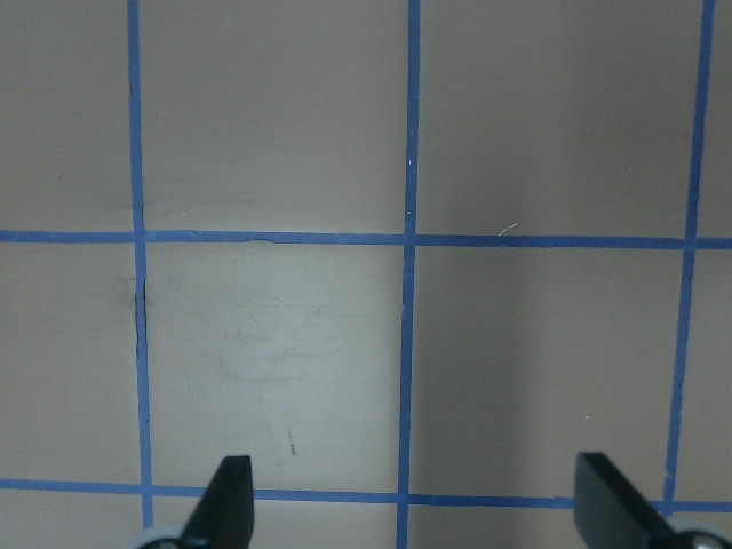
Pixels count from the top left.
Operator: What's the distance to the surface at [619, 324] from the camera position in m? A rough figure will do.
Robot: The camera is 0.47 m from the surface at [619, 324].
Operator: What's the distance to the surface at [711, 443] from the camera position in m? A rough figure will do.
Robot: The camera is 0.47 m from the surface at [711, 443].
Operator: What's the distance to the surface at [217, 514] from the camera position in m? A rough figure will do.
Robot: The camera is 0.12 m from the surface at [217, 514].
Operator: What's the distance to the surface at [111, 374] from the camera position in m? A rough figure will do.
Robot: The camera is 0.49 m from the surface at [111, 374].
